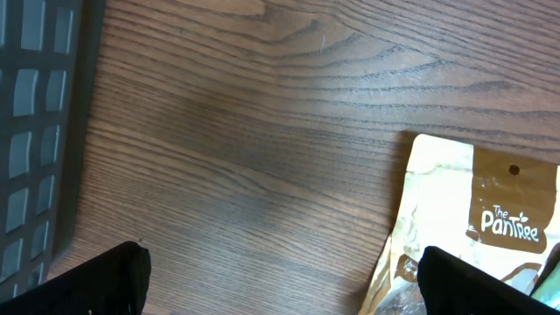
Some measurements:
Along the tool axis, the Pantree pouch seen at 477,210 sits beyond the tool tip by 8.7 cm.
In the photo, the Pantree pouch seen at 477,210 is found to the right of the gripper.
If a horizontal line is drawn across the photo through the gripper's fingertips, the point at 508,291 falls below it.
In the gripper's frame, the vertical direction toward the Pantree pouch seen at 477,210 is down.
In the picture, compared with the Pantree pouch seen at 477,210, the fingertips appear lower.
